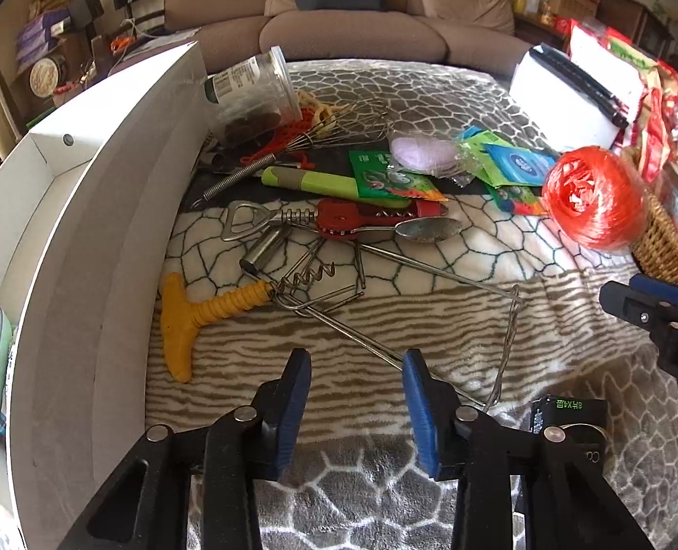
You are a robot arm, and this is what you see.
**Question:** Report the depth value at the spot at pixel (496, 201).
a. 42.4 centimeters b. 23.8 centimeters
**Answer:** b.

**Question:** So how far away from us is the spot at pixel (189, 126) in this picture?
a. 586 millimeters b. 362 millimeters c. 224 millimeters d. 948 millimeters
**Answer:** c.

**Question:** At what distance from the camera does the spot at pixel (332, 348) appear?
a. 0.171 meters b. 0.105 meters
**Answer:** a.

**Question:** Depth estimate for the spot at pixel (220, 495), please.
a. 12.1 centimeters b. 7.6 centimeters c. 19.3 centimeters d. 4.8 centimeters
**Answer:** d.

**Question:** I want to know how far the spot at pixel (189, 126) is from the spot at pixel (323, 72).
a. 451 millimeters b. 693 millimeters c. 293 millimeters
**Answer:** c.

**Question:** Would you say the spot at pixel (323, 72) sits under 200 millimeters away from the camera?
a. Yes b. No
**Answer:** b.

